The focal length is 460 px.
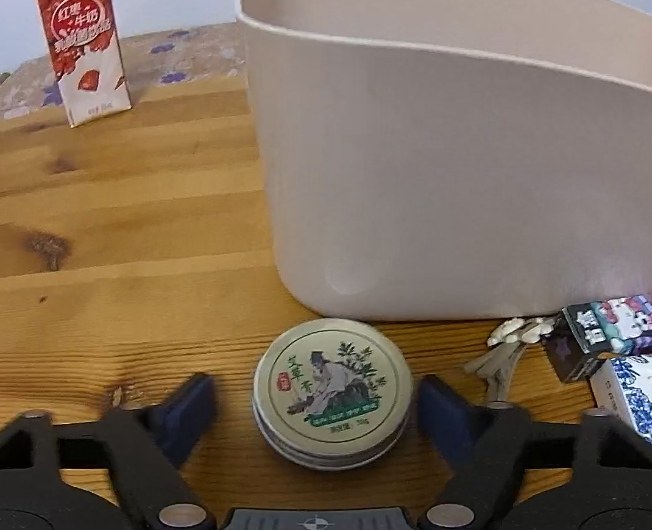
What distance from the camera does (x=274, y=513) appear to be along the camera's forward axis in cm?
6.1

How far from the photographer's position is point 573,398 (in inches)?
6.37

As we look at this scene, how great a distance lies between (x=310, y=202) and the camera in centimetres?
13.6

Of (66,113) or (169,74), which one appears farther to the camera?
(169,74)

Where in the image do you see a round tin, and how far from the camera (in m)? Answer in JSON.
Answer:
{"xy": [331, 393], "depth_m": 0.143}

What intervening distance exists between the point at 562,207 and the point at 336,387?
9.3 cm

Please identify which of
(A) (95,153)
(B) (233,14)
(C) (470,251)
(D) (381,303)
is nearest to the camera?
(C) (470,251)

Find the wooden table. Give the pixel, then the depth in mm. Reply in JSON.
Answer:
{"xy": [44, 254], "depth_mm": 215}

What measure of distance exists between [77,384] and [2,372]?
4.3 cm

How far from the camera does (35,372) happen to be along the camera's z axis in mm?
163

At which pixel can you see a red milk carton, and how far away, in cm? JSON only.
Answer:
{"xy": [83, 42], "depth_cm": 27.6}

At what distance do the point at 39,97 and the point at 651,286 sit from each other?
51.2 cm

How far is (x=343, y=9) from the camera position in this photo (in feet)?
0.839

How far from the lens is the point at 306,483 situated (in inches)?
5.53

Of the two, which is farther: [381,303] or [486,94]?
[381,303]

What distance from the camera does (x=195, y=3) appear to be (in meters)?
0.486

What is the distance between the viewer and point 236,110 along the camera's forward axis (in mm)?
323

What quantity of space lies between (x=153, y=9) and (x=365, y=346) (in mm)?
530

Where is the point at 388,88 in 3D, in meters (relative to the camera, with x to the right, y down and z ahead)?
(0.015, -0.041, 0.101)

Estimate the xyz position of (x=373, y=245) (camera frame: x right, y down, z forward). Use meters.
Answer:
(0.015, -0.006, 0.143)
